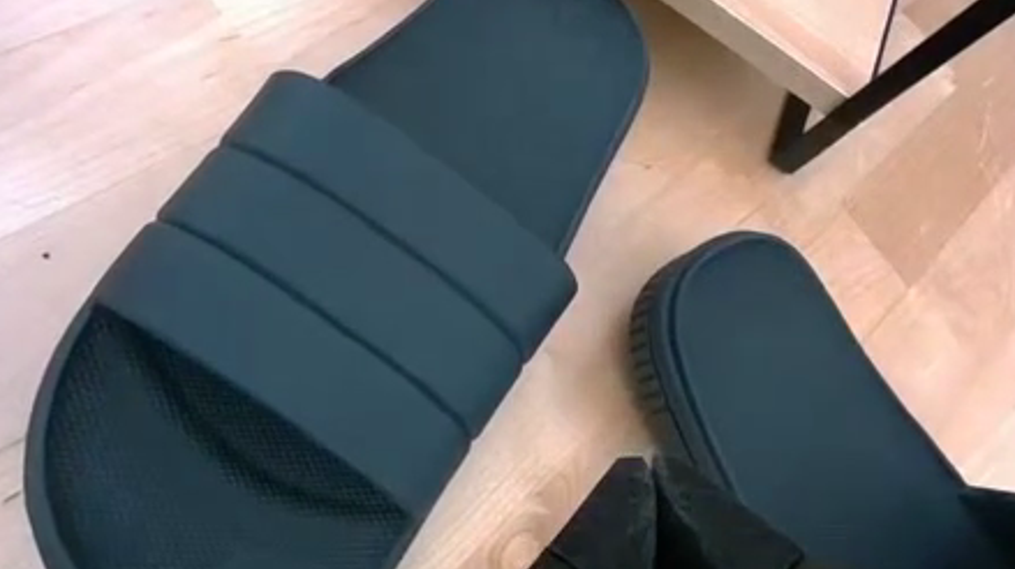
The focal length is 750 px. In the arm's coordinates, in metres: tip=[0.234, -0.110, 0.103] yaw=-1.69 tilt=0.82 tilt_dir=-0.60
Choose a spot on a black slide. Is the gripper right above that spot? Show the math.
Black slide: at (315, 320)
Going straight down, the gripper lands at: (409, 552)
Offset right in the picture ≈ -0.038 m
Offset up in the picture ≈ 0.046 m
Picture right, in the arm's axes = (cos(yaw), sin(yaw)) = (cos(-1.69), sin(-1.69)) = (-0.119, -0.993)
Picture up, in the arm's axes = (-sin(yaw), cos(yaw)) = (0.993, -0.119)
Move = offset right × picture right + offset up × picture up = -0.038 × (-0.119, -0.993) + 0.046 × (0.993, -0.119) = (0.050, 0.032) m
Goal = tip + move = (0.234, -0.110) + (0.050, 0.032) = (0.284, -0.078) m
Length of the move = √(0.050² + 0.032²) = 0.059 m
Lined up (within 0.02 m)? 0.059 ≥ 0.02, so no
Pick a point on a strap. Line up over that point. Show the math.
Strap: at (176, 287)
Going straight down, the gripper lands at: (409, 552)
Offset right in the picture ≈ -0.067 m
Offset up in the picture ≈ 0.050 m
Picture right, in the arm's axes = (cos(yaw), sin(yaw)) = (cos(-1.69), sin(-1.69)) = (-0.119, -0.993)
Picture up, in the arm's axes = (-sin(yaw), cos(yaw)) = (0.993, -0.119)
Move = offset right × picture right + offset up × picture up = -0.067 × (-0.119, -0.993) + 0.050 × (0.993, -0.119) = (0.058, 0.061) m
Goal = tip + move = (0.234, -0.110) + (0.058, 0.061) = (0.292, -0.049) m
Length of the move = √(0.058² + 0.061²) = 0.084 m
Already lined up (within 0.02 m)? 0.084 ≥ 0.02, so no
